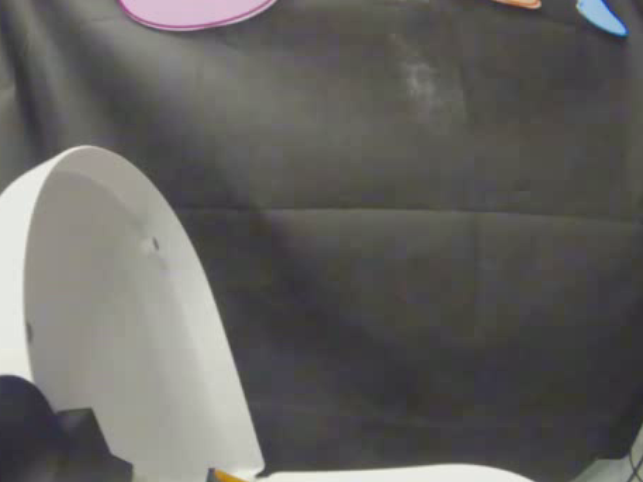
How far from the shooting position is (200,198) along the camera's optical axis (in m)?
0.669

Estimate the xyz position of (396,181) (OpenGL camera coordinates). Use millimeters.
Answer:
(113, 97, -666)

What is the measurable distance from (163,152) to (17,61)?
0.306 m

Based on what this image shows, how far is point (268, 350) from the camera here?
27.37 inches

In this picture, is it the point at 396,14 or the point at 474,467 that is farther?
the point at 396,14

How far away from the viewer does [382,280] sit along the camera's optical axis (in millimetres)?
677

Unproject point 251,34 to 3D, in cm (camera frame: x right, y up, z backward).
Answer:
(-6.9, 36.1, -64.7)

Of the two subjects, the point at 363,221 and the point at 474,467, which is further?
the point at 363,221

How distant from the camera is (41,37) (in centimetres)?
61.9

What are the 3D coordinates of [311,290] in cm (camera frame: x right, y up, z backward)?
(-1.4, -8.1, -68.2)

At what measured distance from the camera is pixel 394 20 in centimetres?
64.0

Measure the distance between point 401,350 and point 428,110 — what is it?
1.316 ft

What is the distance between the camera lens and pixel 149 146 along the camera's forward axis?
66.1 centimetres

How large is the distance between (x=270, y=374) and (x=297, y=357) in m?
0.055

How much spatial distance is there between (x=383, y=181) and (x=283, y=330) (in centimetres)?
29.3

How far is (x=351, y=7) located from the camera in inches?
25.11

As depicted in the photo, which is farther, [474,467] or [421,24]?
[421,24]

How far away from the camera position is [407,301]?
68.1 centimetres

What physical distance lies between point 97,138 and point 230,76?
237mm

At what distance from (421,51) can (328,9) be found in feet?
0.497

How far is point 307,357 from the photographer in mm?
695
